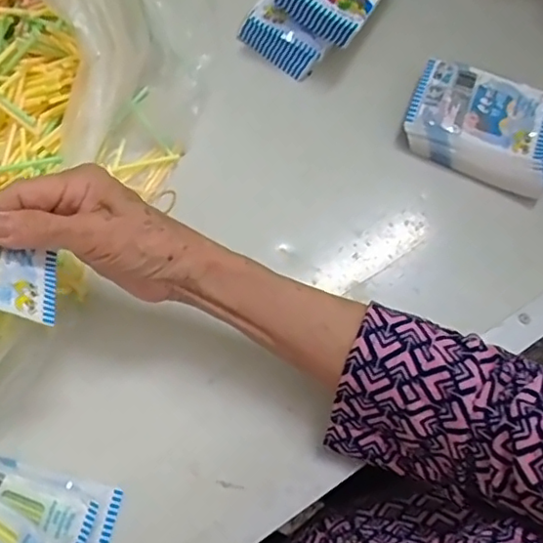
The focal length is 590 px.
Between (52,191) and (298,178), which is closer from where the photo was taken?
(52,191)

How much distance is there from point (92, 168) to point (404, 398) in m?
0.223

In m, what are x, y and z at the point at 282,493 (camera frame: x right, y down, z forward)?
(0.007, 0.147, 0.388)

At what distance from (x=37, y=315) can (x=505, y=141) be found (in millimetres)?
363

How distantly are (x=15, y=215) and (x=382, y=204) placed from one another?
274 millimetres

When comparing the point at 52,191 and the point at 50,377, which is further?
the point at 50,377

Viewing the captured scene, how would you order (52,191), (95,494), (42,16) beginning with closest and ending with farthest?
(52,191) → (95,494) → (42,16)

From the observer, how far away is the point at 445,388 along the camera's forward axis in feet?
1.103

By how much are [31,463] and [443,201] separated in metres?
0.353

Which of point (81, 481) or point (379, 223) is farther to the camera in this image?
point (379, 223)

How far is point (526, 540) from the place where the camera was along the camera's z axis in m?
0.301

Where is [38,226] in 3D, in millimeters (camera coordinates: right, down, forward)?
(-125, -24, 313)

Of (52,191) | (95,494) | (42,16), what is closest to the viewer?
(52,191)

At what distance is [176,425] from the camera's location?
1.281 feet

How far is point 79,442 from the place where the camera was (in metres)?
0.380

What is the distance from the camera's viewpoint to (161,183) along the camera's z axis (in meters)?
0.458

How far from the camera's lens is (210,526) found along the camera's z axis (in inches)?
14.95

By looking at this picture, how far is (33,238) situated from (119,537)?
198mm

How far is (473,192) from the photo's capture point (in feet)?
1.563

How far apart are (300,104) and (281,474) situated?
0.968 feet

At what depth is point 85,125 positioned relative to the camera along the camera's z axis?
0.419 metres

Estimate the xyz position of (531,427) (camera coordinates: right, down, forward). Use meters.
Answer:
(0.135, 0.081, 0.313)

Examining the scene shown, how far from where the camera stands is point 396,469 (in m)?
0.380
